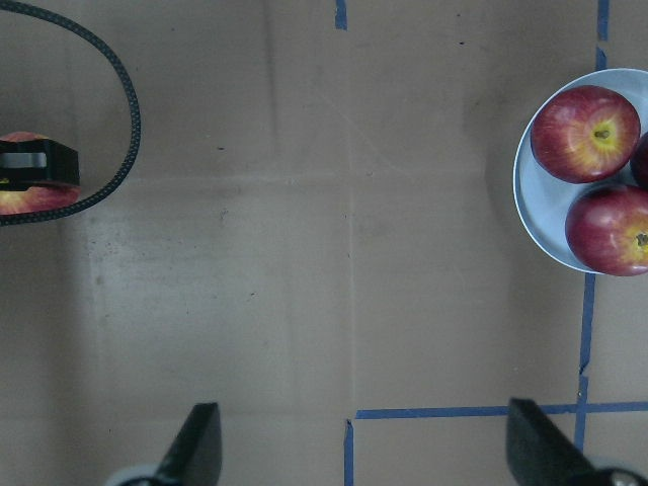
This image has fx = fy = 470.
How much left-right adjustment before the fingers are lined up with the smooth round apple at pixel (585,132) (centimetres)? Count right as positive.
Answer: +18.8
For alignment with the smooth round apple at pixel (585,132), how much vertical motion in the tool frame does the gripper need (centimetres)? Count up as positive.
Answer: +12.3
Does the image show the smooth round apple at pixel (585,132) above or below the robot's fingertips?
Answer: above
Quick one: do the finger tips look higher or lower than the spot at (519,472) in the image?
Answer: higher
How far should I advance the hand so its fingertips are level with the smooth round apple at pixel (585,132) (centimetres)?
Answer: 22.0
